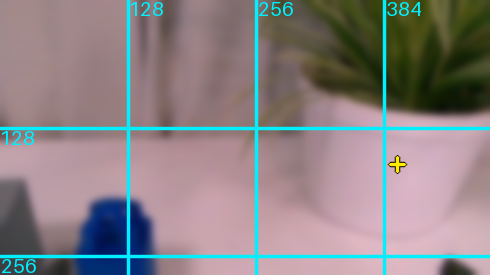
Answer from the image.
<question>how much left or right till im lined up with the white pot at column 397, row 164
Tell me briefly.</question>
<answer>Probably 5.7 in to the right.</answer>
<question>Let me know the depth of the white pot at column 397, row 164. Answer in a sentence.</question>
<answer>It's about 14.2 in away.</answer>
